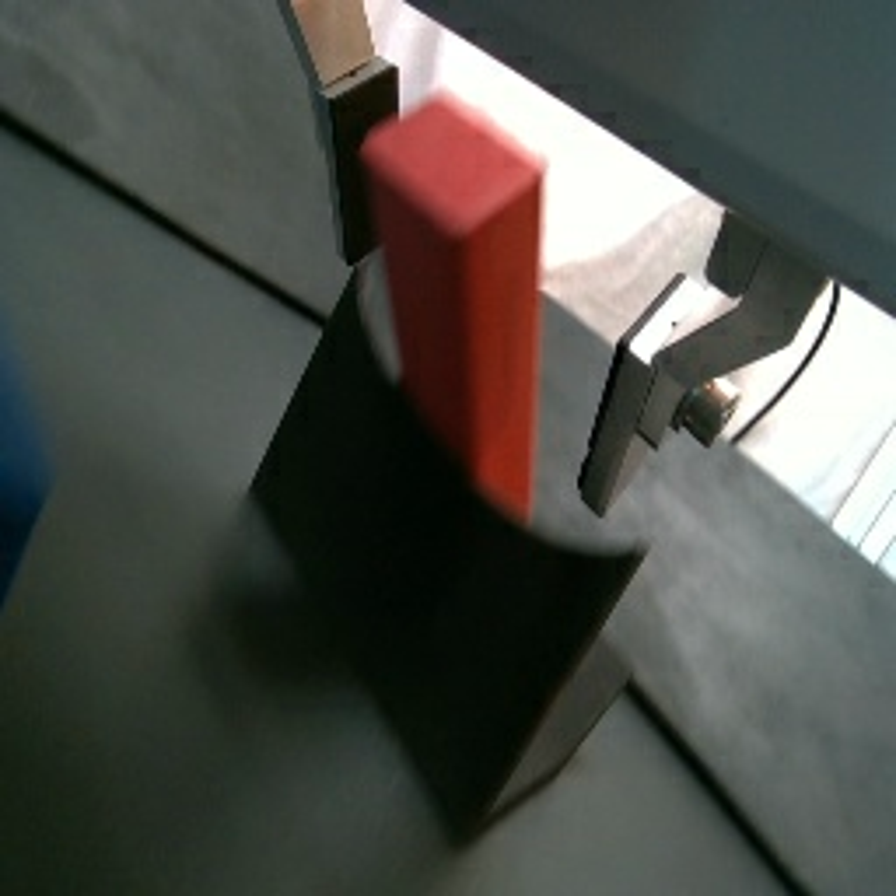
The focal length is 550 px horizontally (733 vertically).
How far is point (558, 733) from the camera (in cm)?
20.5
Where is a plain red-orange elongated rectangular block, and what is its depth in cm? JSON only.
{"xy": [456, 204], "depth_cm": 11.6}
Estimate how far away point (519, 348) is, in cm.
14.3
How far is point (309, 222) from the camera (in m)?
0.50
